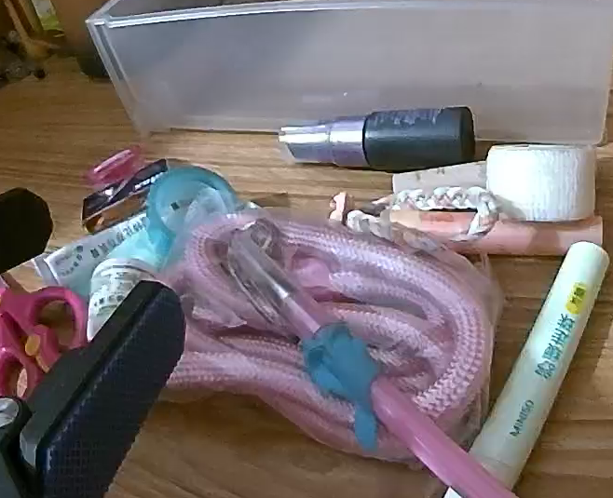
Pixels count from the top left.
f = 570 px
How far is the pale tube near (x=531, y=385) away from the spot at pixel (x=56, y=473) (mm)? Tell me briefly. Straight line: 128 millimetres.
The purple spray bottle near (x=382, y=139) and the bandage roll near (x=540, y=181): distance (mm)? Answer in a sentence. It comes to 78 millimetres.
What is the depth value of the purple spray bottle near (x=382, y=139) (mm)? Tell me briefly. Close to 235 millimetres.
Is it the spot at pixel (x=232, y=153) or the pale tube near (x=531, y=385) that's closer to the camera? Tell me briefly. Closer: the pale tube near (x=531, y=385)
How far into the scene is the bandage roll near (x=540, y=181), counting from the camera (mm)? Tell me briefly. 176 millimetres, roughly.
